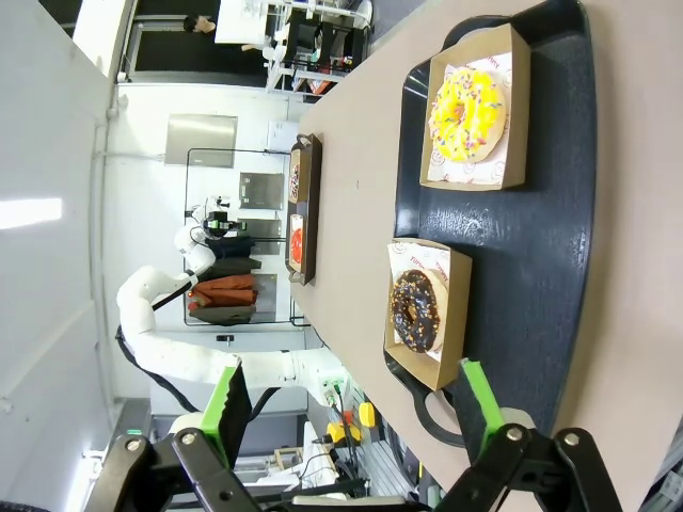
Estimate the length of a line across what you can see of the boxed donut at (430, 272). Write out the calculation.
Physical size ≈ 15.1 cm
Edge pixels: (424, 383), (430, 241)
Apparent size = √((430 − 424)² + (383 − 241)²) = 142 px
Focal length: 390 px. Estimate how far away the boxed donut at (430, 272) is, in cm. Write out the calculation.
Depth = focal length × physical size / apparent size = 390 × 15.1 / 142 = 41.5 cm
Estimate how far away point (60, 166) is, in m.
2.549
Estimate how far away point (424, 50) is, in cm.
45.3
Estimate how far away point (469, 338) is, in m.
0.371
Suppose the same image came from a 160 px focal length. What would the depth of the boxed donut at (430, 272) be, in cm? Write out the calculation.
Depth = focal length × physical size / apparent size = 160 × 15.1 / 142 = 17.0 cm
